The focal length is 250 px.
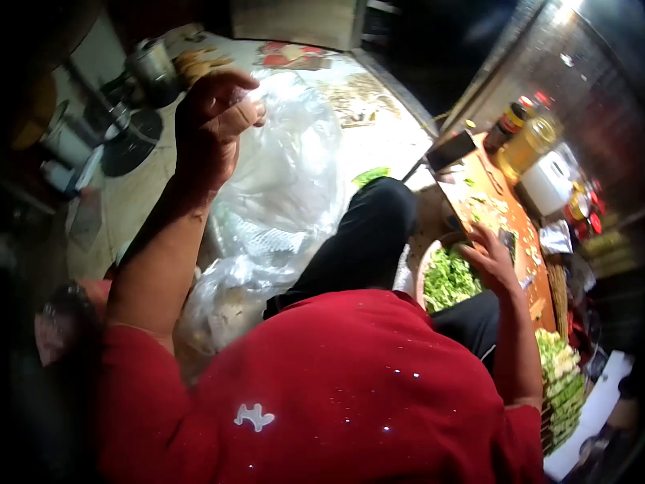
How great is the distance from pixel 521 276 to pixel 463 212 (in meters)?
0.305

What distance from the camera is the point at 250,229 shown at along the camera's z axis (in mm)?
673

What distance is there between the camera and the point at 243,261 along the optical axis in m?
0.648

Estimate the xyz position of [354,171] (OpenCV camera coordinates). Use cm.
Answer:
(12.3, -26.9, 91.8)

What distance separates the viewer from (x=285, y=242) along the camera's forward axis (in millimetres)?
706

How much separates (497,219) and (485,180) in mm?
140

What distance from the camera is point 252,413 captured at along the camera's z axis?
0.517ft

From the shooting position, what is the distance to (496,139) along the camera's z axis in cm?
66.5

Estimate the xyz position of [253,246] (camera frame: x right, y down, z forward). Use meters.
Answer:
(-0.197, 0.014, 0.693)

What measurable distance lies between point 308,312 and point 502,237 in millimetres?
695

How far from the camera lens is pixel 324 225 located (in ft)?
1.221

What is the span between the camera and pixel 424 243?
2.971 ft

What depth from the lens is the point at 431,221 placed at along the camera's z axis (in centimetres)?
90.8

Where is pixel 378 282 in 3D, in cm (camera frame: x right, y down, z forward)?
(10.9, 8.0, 47.8)

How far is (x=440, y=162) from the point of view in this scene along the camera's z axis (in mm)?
667
